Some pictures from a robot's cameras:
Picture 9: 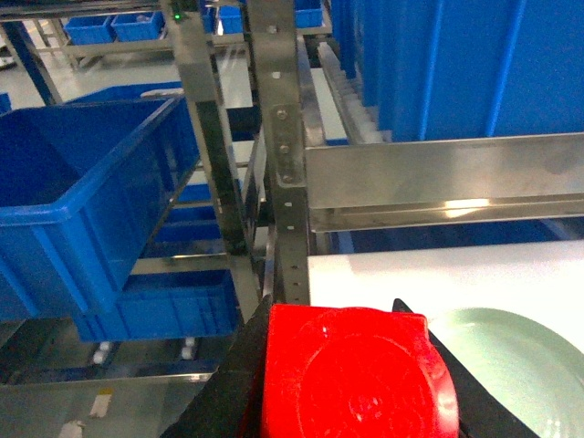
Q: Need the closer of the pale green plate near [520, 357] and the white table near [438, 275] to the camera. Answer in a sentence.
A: The nearer one is the pale green plate.
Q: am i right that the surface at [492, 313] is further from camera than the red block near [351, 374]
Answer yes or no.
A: Yes
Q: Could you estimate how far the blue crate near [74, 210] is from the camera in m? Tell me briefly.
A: 0.395 meters, roughly.
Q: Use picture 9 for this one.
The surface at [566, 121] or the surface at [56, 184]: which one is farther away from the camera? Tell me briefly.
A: Farther: the surface at [56, 184]
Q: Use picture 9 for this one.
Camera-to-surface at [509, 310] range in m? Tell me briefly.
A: About 0.377 meters.
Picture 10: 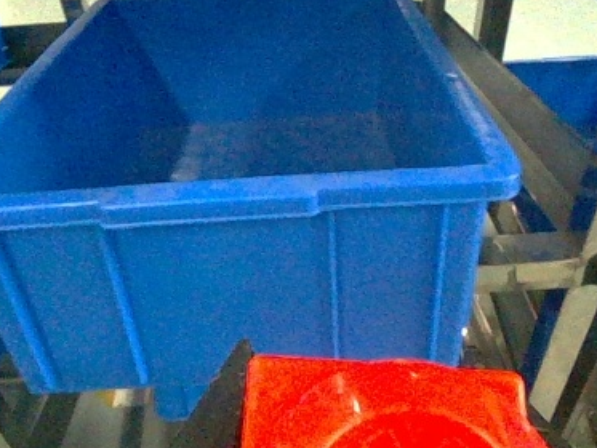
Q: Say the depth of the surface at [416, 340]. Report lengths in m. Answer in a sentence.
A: Its depth is about 0.429 meters.
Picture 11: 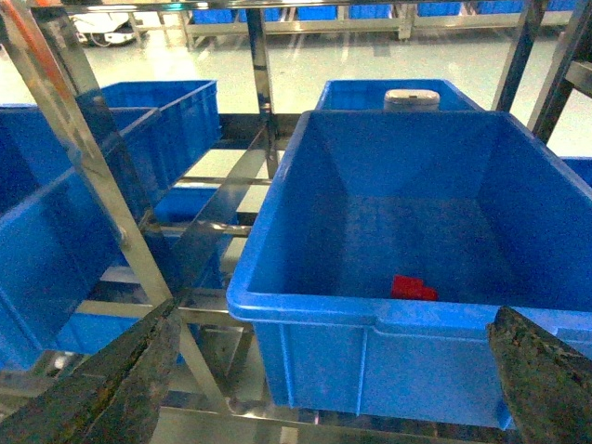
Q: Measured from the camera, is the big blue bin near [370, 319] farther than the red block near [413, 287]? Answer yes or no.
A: No
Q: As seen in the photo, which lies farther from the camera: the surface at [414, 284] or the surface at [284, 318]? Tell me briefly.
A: The surface at [414, 284].
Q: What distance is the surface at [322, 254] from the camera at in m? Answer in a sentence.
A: Its depth is about 0.604 meters.
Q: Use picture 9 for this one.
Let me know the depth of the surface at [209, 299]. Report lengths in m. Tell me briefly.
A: Estimated at 0.867 meters.
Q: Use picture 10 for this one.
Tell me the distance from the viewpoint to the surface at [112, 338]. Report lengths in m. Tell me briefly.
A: Estimated at 0.421 meters.
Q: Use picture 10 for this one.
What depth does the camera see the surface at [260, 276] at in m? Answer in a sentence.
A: I'd say 0.388 meters.
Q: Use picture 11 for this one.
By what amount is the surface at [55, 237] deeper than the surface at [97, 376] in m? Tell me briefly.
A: by 0.404 meters
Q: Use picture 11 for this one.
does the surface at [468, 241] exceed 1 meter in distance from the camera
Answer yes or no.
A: No
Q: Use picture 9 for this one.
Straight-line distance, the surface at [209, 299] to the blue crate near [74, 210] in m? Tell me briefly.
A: ~0.511 meters
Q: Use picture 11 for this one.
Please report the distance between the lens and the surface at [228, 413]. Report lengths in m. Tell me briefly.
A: 0.792 meters from the camera.
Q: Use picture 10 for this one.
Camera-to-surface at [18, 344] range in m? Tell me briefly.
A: About 0.420 meters from the camera.
